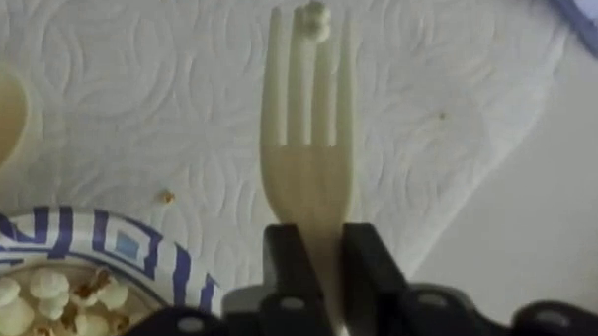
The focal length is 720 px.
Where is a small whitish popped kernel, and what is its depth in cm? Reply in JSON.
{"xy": [2, 292], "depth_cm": 27.0}
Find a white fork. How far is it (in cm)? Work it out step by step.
Pixel: (304, 122)
Opposite edges: (261, 165), (353, 165)
Span in pixels = 353 - 261 = 92 px
Real span ≈ 2.2 cm
Distance from the camera = focal length · real span / span in pixels = 720 · 2.2 / 92 = 17.2 cm
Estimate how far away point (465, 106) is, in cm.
32.4
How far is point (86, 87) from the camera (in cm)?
28.0
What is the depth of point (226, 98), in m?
0.295
